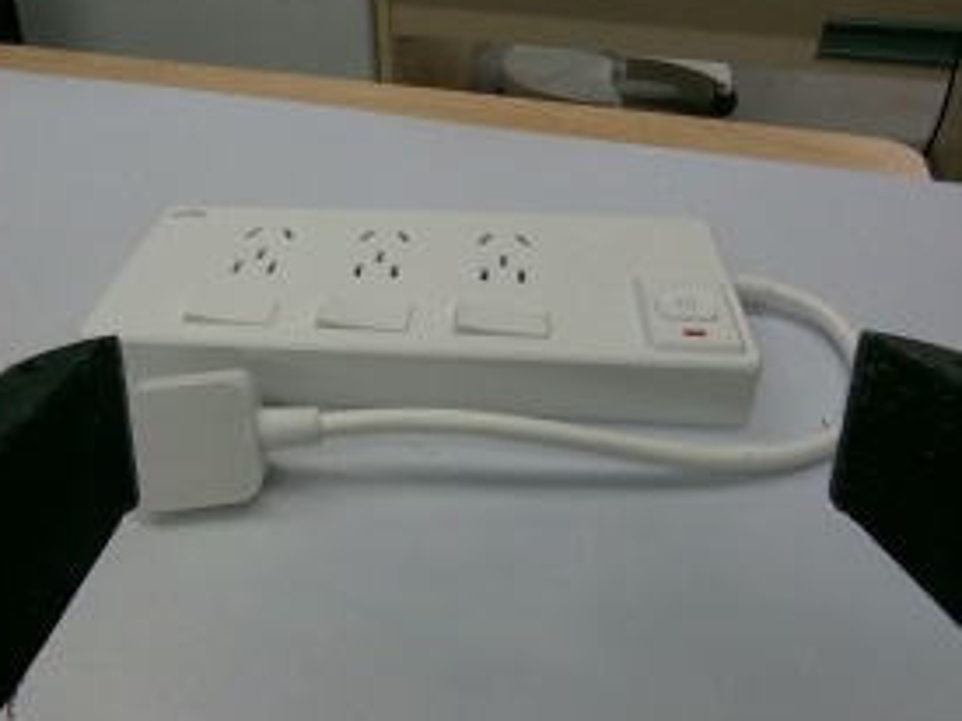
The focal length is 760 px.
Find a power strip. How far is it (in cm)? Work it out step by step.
Pixel: (536, 316)
Edges: (107, 297), (743, 325)
Apparent span = √((743 − 107)² + (325 − 297)²) = 637 px
Physical span ≈ 20.8 cm
Depth = focal length × physical span ÷ apparent span = 760 × 20.8 ÷ 637 = 24.8 cm
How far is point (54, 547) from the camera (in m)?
0.08
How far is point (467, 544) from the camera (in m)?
0.20
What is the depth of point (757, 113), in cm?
192.9
